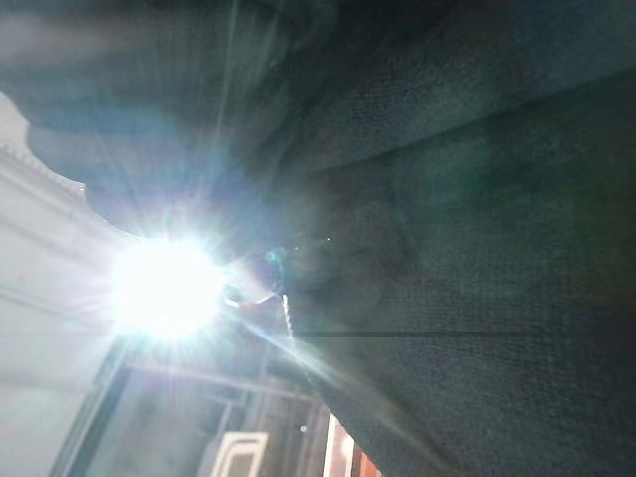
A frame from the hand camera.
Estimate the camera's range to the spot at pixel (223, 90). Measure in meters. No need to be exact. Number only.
0.06
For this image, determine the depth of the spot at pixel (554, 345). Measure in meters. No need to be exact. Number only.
0.05
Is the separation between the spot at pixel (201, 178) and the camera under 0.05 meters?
no
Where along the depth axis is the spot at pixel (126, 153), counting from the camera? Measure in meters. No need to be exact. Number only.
0.07
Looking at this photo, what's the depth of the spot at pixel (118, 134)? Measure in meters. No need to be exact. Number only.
0.07
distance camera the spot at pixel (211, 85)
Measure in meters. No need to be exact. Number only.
0.06
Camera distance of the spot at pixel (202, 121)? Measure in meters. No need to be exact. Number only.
0.07
